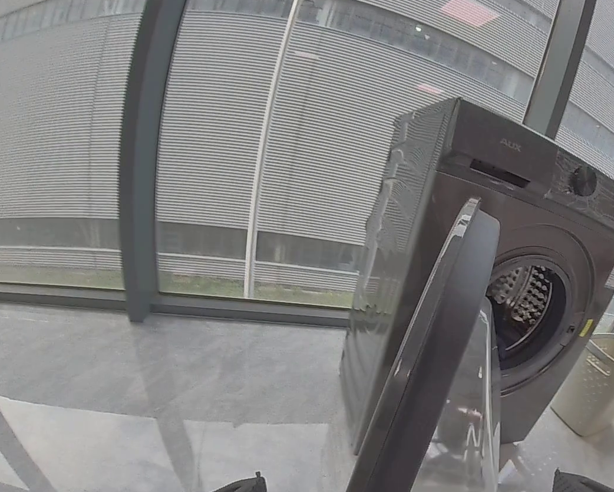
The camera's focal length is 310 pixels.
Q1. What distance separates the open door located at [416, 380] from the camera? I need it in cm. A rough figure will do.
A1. 14

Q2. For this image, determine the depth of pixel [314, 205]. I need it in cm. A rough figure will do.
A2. 124

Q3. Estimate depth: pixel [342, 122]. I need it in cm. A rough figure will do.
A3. 115

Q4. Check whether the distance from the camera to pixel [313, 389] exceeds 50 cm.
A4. Yep.

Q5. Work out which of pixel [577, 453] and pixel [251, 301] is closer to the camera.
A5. pixel [577, 453]

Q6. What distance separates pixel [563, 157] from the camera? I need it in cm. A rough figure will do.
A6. 43

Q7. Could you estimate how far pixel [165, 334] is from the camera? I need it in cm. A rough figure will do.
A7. 114

